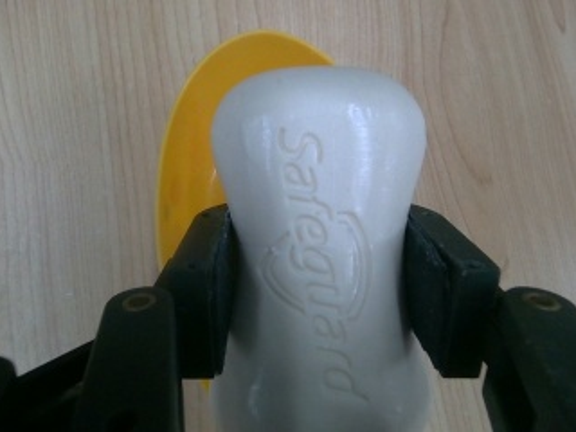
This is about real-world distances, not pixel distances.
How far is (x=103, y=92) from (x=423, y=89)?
0.150 meters

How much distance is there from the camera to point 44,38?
0.572ft

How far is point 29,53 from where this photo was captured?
17.3 cm

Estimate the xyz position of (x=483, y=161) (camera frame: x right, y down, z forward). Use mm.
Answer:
(93, -26, 188)

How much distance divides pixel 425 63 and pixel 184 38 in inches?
4.60

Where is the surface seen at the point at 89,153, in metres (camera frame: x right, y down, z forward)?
(-0.087, -0.027, 0.169)

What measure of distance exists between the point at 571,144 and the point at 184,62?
192 mm

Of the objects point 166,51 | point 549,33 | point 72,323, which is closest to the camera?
point 72,323

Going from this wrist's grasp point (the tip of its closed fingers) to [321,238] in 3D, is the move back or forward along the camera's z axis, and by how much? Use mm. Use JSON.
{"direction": "back", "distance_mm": 40}

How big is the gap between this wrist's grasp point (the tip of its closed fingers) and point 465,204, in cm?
10.4

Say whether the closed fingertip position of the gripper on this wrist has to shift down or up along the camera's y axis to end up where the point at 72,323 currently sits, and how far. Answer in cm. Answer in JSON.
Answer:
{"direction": "down", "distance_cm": 3.8}

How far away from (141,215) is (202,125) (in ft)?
0.217

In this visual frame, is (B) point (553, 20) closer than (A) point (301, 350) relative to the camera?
No

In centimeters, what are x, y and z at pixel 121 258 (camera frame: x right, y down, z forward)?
(-7.0, 1.8, 16.4)

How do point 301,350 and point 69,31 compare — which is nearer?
point 301,350

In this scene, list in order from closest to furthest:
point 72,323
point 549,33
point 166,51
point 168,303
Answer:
point 168,303 < point 72,323 < point 166,51 < point 549,33

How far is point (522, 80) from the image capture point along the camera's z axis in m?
0.196

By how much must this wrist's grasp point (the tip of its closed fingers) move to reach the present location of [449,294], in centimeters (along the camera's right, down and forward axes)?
(2.2, 0.8, -4.2)

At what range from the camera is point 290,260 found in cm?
7.3

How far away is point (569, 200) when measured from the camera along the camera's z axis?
0.189m

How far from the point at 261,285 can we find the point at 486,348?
4.3 cm

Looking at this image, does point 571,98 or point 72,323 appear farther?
point 571,98

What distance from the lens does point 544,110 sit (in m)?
0.195

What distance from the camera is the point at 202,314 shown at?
0.071m

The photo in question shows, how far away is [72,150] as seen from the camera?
16.8cm

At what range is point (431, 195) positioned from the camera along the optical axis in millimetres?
182

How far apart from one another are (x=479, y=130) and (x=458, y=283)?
0.146 metres
